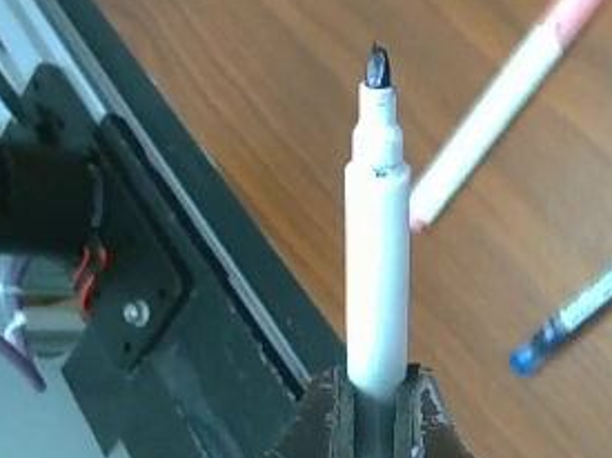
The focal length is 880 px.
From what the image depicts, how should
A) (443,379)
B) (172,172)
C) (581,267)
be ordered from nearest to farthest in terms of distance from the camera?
(581,267)
(443,379)
(172,172)

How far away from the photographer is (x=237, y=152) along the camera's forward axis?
443 mm

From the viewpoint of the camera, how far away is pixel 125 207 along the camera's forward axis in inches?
18.92

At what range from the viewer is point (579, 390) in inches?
12.03

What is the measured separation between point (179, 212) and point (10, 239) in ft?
0.28

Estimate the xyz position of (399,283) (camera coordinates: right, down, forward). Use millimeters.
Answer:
(14, 8, 128)

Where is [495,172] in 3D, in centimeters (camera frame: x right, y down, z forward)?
(7.4, -2.2, 33.9)

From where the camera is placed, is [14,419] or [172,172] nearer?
[172,172]

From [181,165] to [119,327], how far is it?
0.306 feet

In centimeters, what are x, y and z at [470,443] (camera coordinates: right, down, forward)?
(6.4, 8.4, 33.5)

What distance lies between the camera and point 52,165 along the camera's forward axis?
1.539 ft

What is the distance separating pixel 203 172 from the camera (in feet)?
1.52

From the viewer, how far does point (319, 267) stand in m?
0.40

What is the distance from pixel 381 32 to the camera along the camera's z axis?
38.5cm

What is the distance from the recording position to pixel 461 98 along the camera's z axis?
0.35m

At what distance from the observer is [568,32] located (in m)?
0.32

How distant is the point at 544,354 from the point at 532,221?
5.0 centimetres

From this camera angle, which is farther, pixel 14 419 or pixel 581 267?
pixel 14 419

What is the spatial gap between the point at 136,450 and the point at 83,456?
52 millimetres

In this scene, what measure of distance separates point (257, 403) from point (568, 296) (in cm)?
16.7

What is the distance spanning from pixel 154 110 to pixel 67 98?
0.223ft

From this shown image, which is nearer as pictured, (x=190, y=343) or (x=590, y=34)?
(x=590, y=34)

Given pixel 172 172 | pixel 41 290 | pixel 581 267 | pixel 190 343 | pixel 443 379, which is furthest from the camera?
pixel 41 290
